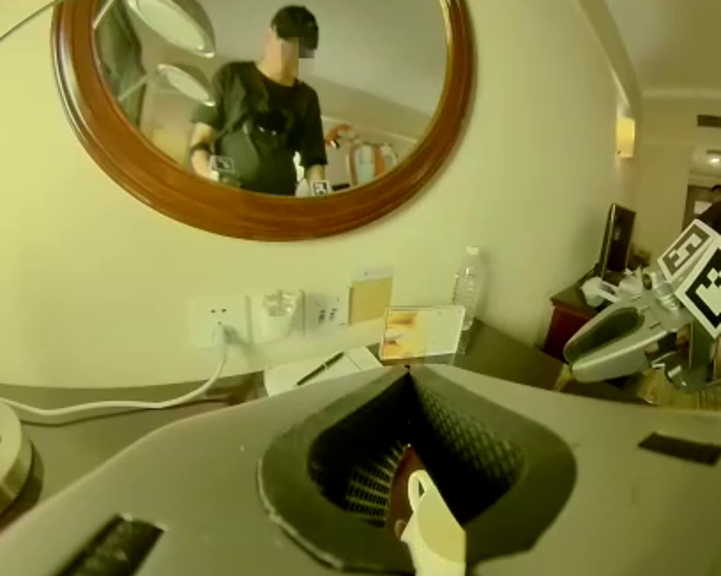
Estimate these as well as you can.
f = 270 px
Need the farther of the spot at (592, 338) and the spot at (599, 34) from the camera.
The spot at (599, 34)

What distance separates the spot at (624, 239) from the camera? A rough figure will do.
1113 millimeters

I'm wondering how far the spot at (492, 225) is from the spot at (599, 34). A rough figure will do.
1773 millimeters

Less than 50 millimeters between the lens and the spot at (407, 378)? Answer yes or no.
No

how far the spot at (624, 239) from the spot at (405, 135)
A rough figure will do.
1620 millimeters

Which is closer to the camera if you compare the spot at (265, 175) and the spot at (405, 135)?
The spot at (265, 175)

